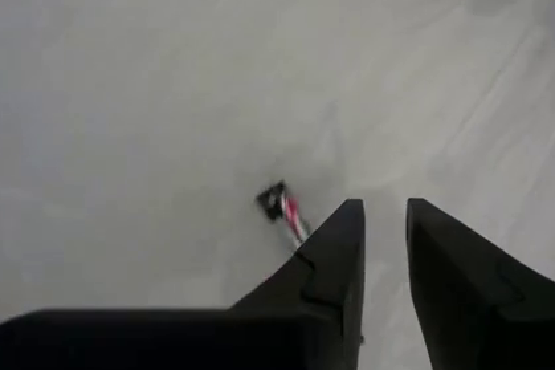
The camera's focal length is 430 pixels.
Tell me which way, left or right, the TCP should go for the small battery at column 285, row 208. Left.
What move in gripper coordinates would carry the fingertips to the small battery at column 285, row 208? 3.5 cm left / 3.6 cm down / 7.0 cm forward.
